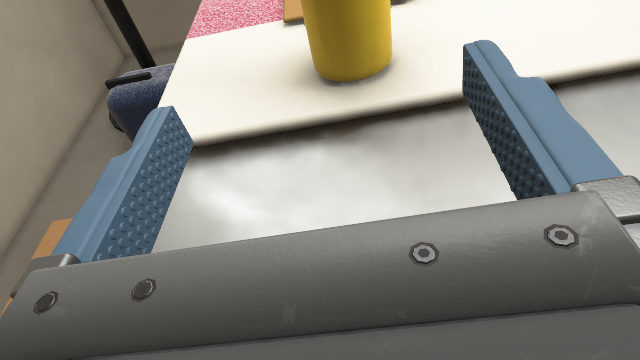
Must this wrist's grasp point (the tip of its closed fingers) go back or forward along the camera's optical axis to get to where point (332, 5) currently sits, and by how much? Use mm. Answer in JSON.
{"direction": "forward", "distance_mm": 55}

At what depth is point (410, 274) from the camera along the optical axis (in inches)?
2.39

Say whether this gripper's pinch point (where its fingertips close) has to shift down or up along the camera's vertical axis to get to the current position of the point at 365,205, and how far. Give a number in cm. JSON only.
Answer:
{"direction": "down", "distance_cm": 4.4}

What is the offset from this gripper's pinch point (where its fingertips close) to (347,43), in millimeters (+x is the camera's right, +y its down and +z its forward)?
(18, -46, 69)

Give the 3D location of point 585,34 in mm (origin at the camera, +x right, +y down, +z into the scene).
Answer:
(159, -87, 232)

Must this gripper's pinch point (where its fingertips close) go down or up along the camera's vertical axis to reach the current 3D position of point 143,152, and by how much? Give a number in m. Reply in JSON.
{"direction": "down", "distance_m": 0.023}

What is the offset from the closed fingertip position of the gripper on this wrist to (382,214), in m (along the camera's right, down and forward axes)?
(0.031, 0.048, 0.029)

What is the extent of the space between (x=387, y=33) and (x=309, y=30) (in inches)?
1.82

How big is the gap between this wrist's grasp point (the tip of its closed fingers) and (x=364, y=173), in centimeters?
6.3

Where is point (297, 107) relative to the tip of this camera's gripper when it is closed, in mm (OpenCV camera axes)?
(-12, -12, 81)

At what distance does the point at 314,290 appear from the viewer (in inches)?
2.46

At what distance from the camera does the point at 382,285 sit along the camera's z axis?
0.060m

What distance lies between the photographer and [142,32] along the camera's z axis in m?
2.121

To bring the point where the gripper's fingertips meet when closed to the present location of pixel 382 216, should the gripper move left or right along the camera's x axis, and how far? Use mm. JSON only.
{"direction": "right", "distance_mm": 31}

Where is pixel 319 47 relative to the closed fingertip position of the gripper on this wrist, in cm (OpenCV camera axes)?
(0.2, -4.7, 7.9)

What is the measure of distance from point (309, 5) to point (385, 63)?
58 mm

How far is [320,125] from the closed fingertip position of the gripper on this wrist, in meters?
0.085

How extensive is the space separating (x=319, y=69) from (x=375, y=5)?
52mm

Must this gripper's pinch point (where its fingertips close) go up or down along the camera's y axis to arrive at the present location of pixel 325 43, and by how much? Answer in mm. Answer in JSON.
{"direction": "up", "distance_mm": 47}

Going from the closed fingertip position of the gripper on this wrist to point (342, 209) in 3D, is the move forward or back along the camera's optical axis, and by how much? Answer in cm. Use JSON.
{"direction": "forward", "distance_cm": 3.5}
